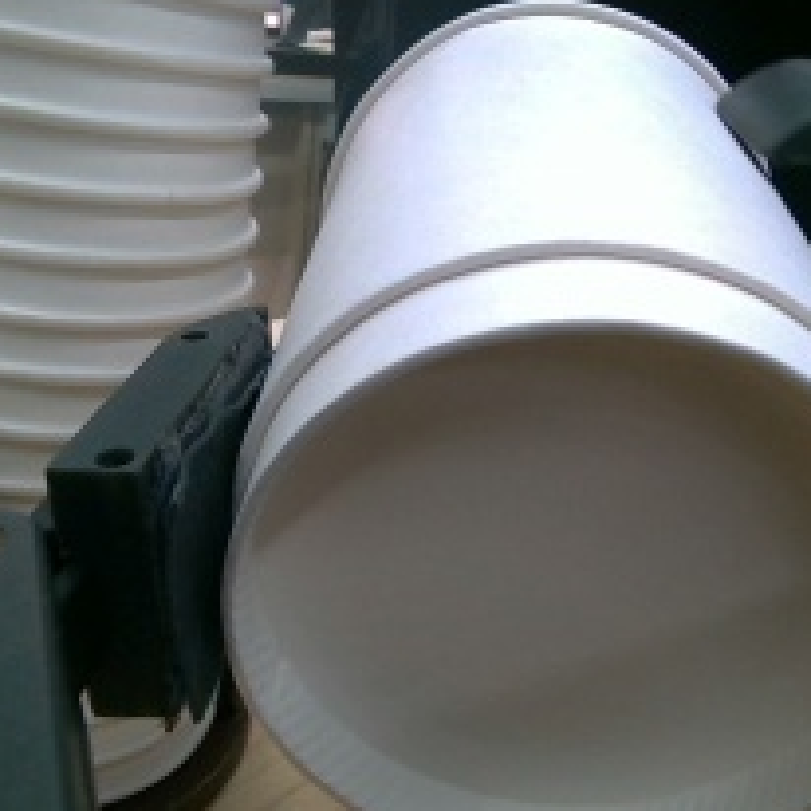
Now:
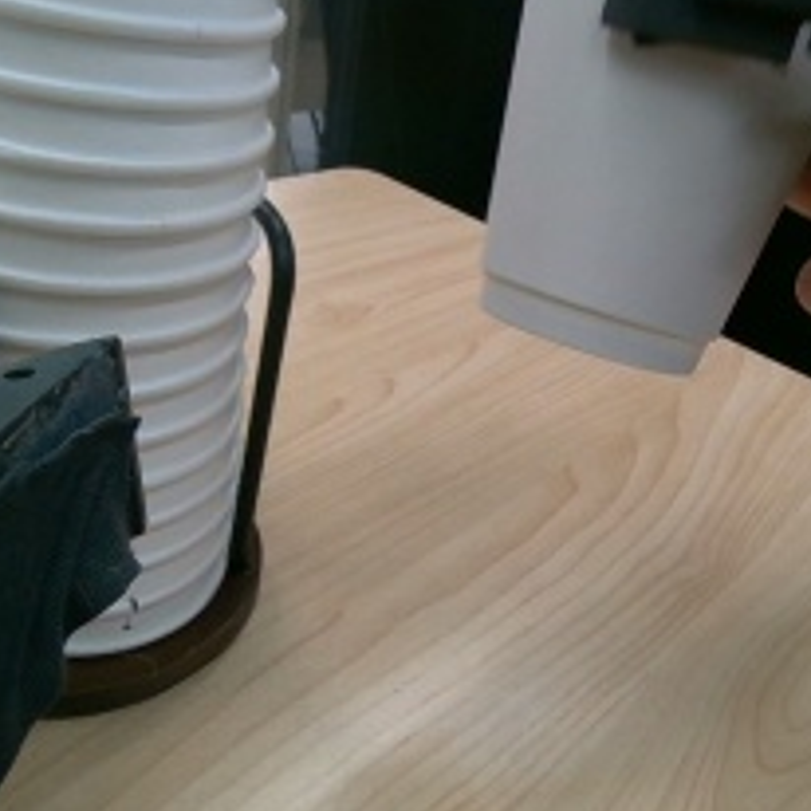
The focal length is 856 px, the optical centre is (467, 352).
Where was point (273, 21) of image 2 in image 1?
[249, 181]
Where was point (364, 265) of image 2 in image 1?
hidden
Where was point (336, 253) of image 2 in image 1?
hidden
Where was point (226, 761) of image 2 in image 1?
out of view
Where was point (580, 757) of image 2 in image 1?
out of view
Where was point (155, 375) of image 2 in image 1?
hidden
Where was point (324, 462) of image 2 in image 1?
hidden
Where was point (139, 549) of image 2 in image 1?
hidden
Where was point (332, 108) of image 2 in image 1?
hidden
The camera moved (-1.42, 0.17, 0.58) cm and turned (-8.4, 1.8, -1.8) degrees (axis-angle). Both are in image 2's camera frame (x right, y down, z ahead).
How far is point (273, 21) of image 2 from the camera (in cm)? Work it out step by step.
In image 1: (249, 181)
Lens distortion: small
With the camera's turn undone = (249, 181) rotated by (8.4, -1.8, 1.8) degrees = (218, 36)
Parallax in x = 218 - 273 = -55 px
Pixels from centre = 218 - 467 = -249 px
Depth = (focal length · move right - pixels from centre · move ahead) / parallax = (856 · (-1.42) - (-249) · 0.58) / (-55) = (-1215.52 - (-144.42)) / (-55) = -1071.1 / (-55) = 19.5 cm
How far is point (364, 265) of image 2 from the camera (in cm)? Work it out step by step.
In image 1: hidden, so can't triangulate
Depth ≈ 52.9 cm
